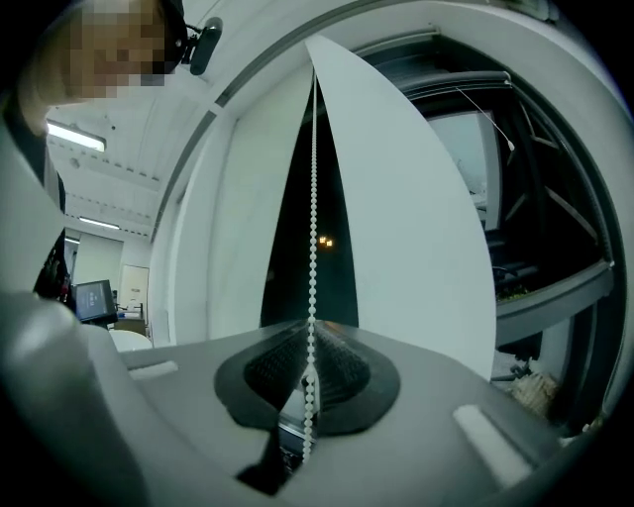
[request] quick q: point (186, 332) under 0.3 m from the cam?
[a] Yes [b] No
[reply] b
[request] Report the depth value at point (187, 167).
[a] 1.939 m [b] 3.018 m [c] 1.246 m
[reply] c
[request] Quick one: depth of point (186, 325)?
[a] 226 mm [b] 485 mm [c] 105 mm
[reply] b
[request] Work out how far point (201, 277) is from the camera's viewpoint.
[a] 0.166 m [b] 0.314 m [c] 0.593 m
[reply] c
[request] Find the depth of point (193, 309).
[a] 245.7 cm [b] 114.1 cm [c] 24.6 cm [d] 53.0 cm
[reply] d
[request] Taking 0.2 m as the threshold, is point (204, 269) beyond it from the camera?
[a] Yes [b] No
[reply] a
